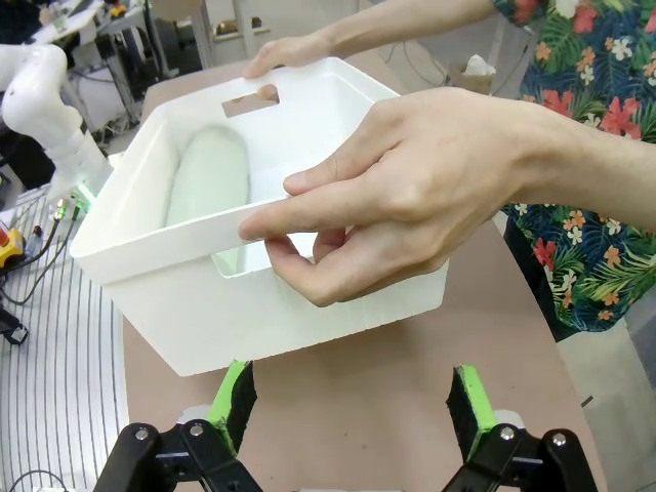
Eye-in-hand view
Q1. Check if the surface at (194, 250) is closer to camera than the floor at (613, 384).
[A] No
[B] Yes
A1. [B]

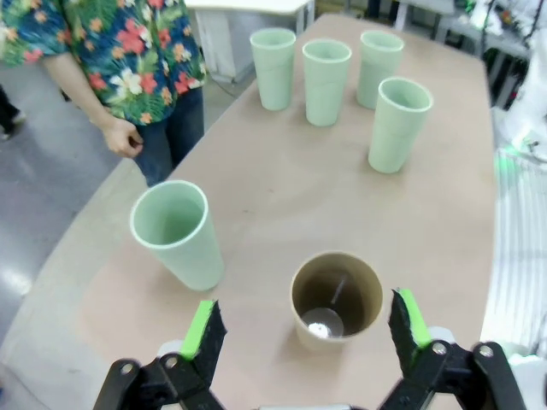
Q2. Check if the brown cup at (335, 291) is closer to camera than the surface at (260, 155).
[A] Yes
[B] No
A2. [A]

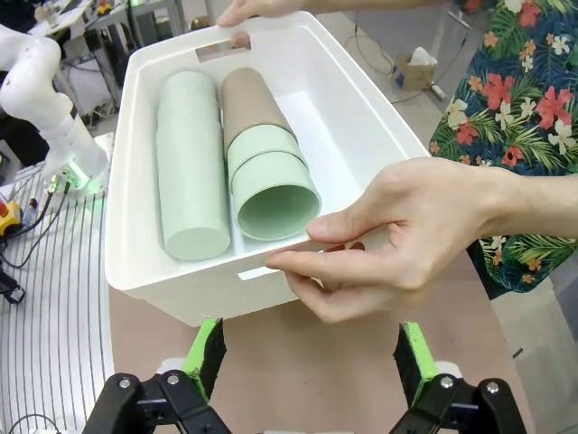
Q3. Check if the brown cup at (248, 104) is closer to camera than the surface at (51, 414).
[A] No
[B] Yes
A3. [B]

